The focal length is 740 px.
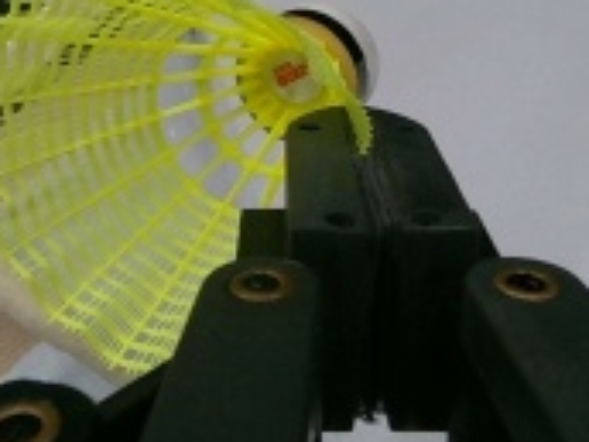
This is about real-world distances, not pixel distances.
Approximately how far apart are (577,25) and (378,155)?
389 millimetres

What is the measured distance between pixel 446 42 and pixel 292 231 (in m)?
0.40

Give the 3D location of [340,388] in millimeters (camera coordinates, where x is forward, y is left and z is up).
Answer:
(85, -5, -19)

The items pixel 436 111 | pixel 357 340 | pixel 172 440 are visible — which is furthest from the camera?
pixel 436 111

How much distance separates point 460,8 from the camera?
479 mm

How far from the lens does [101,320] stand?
14.5 centimetres

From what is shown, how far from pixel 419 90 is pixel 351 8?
0.356 ft

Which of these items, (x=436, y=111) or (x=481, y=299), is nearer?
(x=481, y=299)

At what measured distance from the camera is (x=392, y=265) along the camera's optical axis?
8.5 centimetres

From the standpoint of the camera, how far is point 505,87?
417mm

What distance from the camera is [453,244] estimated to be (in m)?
0.08

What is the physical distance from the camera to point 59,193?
146mm

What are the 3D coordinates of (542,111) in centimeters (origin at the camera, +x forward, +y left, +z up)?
(39.8, -13.5, 6.0)

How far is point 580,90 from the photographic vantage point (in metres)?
0.40

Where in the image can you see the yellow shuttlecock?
(142, 149)

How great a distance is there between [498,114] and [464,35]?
8.1cm

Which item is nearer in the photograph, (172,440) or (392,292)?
(172,440)

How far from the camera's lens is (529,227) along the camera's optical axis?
1.132ft
